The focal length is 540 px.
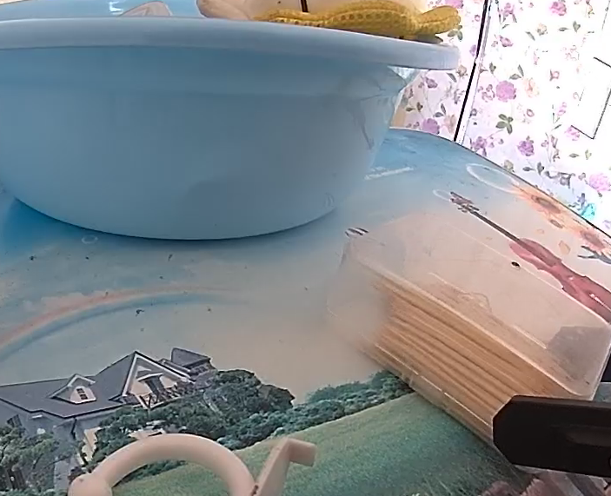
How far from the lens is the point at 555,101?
133.6cm

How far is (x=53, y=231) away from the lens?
0.213m

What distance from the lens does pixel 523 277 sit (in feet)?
0.840

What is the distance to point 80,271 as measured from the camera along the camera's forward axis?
0.624 feet

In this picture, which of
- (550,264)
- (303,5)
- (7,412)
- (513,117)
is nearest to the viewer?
(7,412)

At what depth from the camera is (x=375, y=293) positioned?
0.211 metres

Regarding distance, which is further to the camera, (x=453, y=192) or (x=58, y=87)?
(x=453, y=192)

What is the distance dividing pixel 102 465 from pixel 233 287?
97 mm

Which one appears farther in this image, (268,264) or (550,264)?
(550,264)

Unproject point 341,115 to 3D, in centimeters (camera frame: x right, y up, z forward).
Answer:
(1.5, 4.9, 19.2)

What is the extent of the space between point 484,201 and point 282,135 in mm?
200

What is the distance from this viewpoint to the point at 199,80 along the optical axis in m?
0.154

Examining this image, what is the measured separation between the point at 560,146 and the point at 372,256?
1.356 meters

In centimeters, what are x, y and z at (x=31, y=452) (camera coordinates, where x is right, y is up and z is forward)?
(-6.9, -5.1, 11.6)

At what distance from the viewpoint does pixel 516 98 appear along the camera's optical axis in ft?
4.690

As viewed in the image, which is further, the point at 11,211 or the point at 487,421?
the point at 11,211

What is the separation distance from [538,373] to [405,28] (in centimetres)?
14.2

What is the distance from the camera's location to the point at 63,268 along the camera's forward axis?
0.190 metres

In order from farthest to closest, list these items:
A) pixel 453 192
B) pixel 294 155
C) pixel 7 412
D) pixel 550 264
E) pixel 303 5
pixel 453 192, pixel 550 264, pixel 303 5, pixel 294 155, pixel 7 412

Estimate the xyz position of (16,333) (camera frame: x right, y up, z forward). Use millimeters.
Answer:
(-94, -25, 154)

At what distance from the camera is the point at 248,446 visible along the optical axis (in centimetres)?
13.3

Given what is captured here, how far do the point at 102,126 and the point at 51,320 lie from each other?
6.8cm

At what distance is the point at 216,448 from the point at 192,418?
2.1 centimetres
